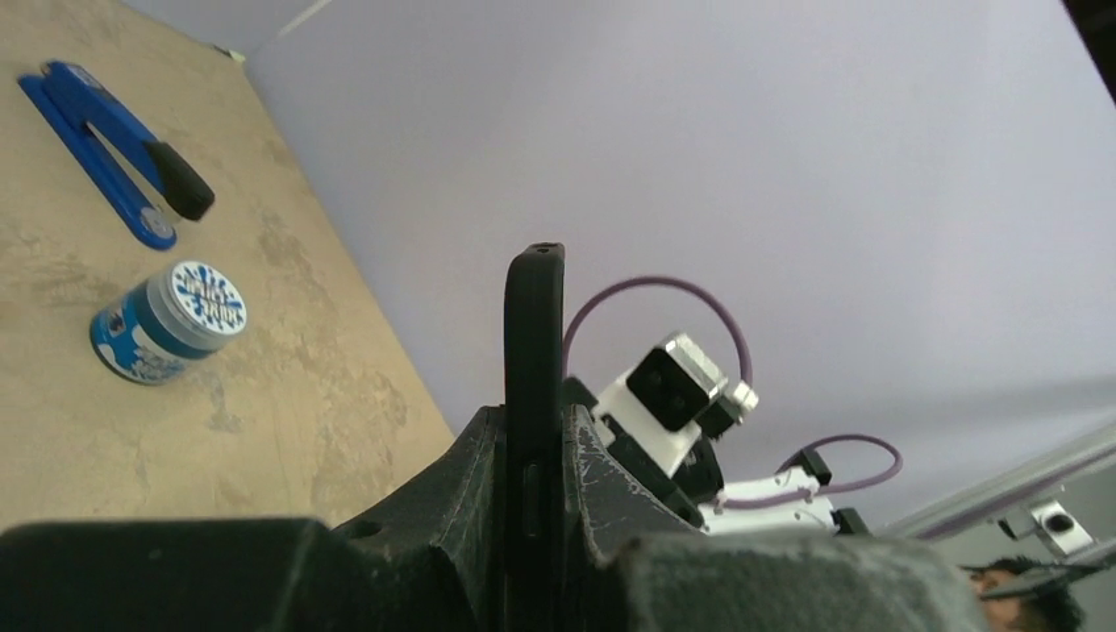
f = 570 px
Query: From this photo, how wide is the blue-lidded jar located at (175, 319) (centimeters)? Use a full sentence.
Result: The estimated width of the blue-lidded jar located at (175, 319) is 5.9 cm.
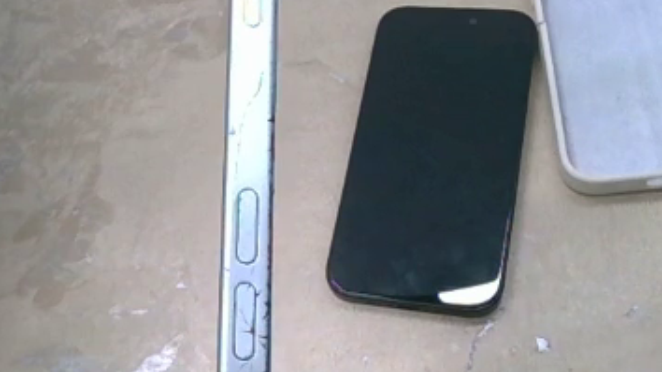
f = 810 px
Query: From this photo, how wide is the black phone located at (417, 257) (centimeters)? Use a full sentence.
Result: The estimated width of the black phone located at (417, 257) is 7.1 cm.
